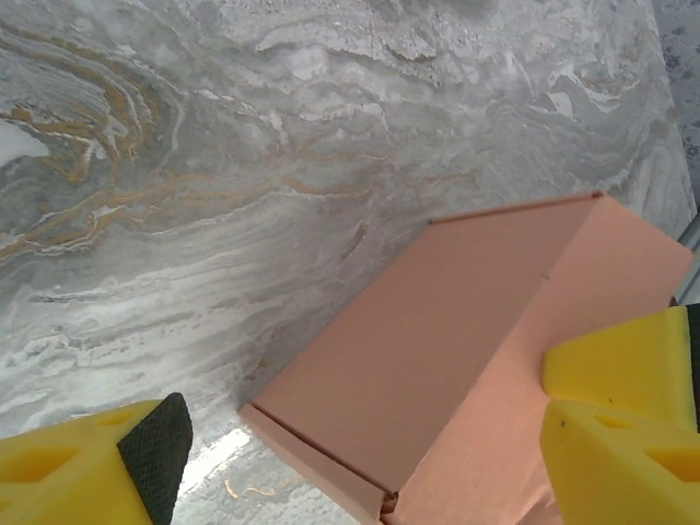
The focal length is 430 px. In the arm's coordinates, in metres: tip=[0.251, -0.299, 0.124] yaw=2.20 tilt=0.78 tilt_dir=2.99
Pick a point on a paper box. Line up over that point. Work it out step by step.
Paper box: pixel (409, 409)
Spot straight below the gripper: (214, 361)
Gap right in the image ≈ 0.037 m
Gap up in the image ≈ -0.007 m
Image right, in the arm's axes = (cos(yaw), sin(yaw)) = (cos(2.20), sin(2.20)) = (-0.589, 0.808)
Image up, in the arm's axes = (-sin(yaw), cos(yaw)) = (-0.808, -0.589)
Move = gap right × image right + gap up × image up = 0.037 × (-0.589, 0.808) + (-0.007) × (-0.808, -0.589) = (-0.016, 0.034) m
New position = tip + move = (0.251, -0.299) + (-0.016, 0.034) = (0.235, -0.265) m
Distance to move = √((-0.016)² + 0.034²) = 0.038 m
Lined up before the move (within 0.02 m)? 0.038 ≥ 0.02, so no
